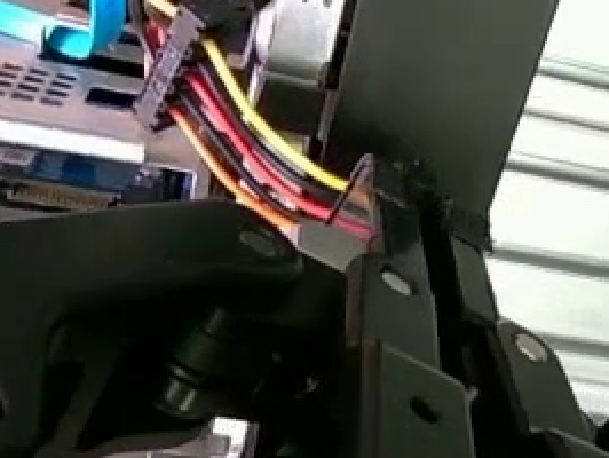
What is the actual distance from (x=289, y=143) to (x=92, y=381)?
0.09 meters

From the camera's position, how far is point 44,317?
8.6 centimetres

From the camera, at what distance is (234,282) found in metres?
0.11

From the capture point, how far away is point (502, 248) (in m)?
0.39

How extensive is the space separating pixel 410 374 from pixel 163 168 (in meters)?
0.12

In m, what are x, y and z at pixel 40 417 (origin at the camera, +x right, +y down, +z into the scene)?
(-0.022, 0.016, 0.075)

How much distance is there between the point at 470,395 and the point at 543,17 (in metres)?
0.08

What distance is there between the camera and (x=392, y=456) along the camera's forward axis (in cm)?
8.3

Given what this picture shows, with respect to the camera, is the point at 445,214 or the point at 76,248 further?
the point at 445,214

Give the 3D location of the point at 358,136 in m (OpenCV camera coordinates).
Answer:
(0.010, -0.017, 0.174)

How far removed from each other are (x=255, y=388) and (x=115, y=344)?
0.02m

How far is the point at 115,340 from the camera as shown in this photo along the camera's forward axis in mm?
100

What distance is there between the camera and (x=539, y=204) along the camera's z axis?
378mm

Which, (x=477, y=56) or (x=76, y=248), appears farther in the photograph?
(x=477, y=56)

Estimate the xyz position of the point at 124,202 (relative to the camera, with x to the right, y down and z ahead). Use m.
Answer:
(-0.039, -0.005, 0.200)

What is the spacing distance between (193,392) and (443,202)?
6.6 cm

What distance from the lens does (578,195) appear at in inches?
14.84

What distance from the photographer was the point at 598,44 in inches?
13.74

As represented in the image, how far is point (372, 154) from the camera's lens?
0.574 feet
